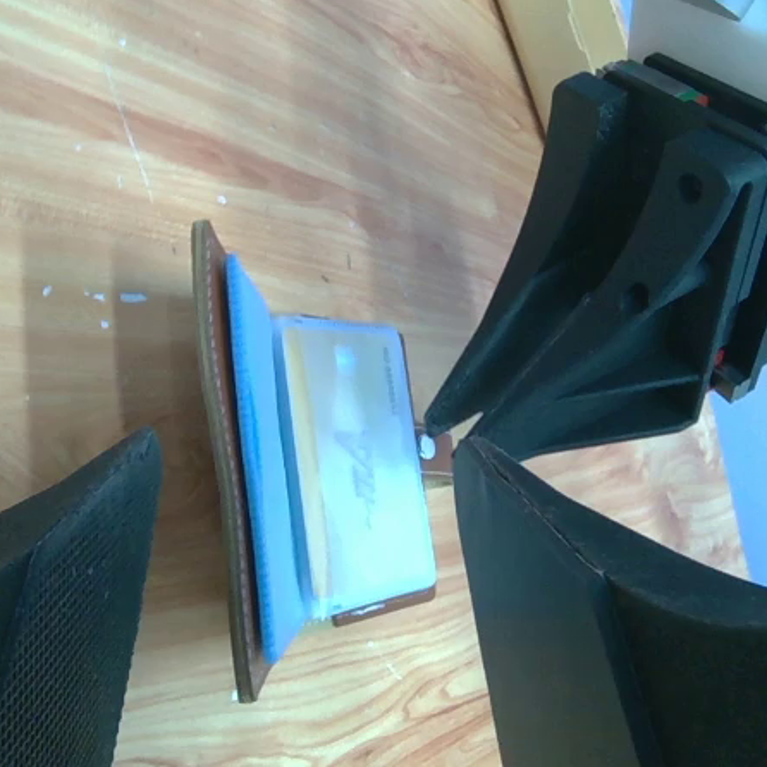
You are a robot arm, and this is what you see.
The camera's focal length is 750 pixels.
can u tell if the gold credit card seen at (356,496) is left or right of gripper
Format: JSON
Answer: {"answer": "right"}
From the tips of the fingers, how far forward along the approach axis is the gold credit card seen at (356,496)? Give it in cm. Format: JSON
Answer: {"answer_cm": 4.0}
